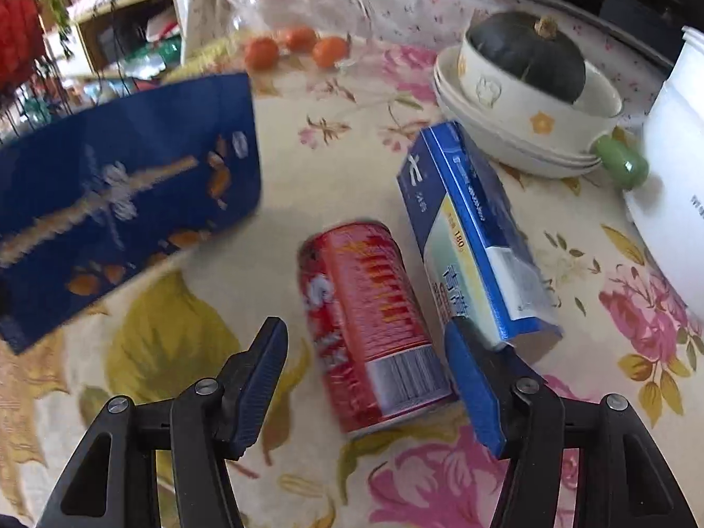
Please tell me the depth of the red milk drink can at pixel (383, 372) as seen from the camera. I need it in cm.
About 10.4 centimeters.
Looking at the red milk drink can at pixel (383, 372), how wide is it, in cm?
About 4.3 centimeters.
